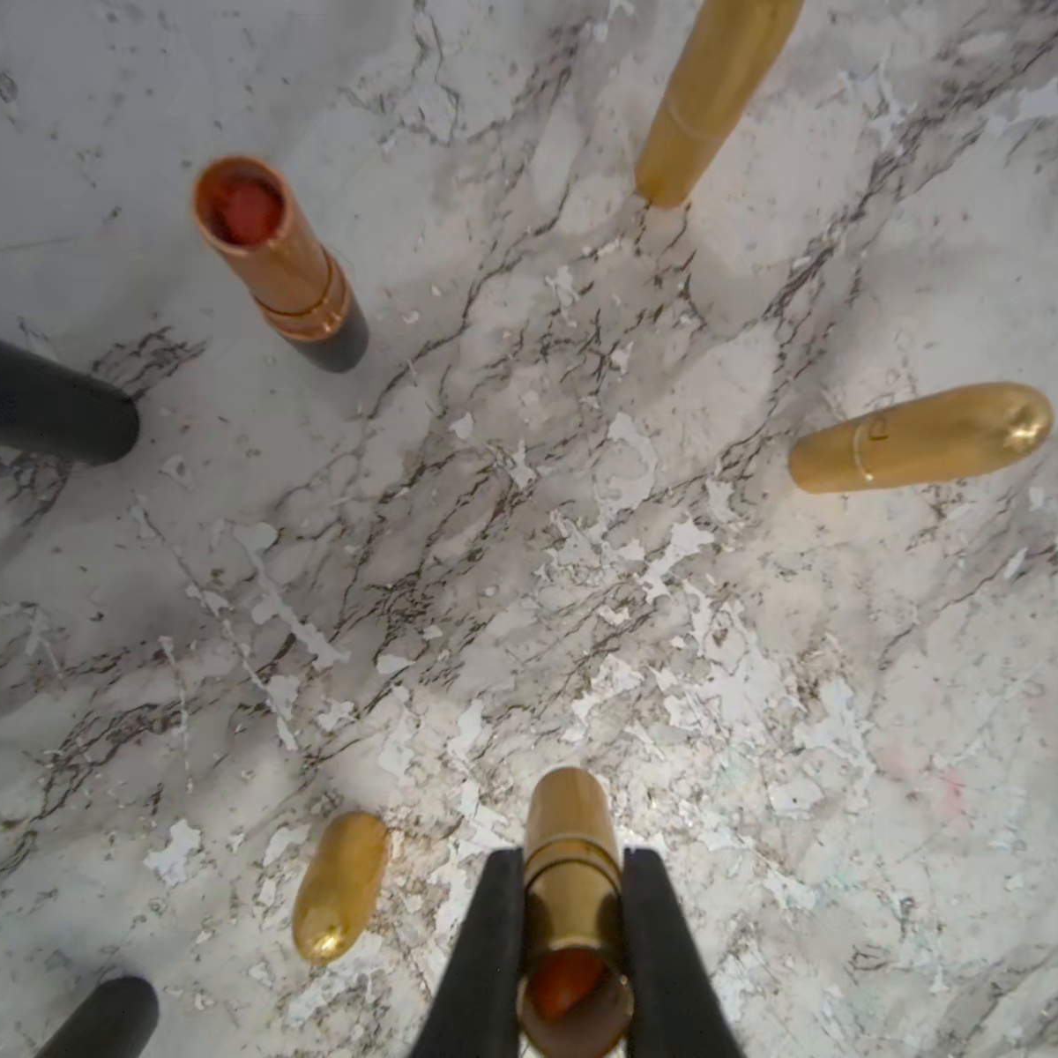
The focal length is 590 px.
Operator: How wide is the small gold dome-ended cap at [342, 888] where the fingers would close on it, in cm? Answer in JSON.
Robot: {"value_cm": 1.8}
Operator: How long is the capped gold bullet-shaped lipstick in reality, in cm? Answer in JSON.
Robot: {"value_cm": 6.9}
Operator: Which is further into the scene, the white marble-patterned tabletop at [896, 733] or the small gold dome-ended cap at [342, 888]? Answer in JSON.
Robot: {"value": "white marble-patterned tabletop"}
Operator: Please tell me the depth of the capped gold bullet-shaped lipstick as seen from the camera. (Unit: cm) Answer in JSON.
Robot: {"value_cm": 13.3}
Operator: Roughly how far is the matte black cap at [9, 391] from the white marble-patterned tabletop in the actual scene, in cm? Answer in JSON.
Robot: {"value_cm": 24.1}
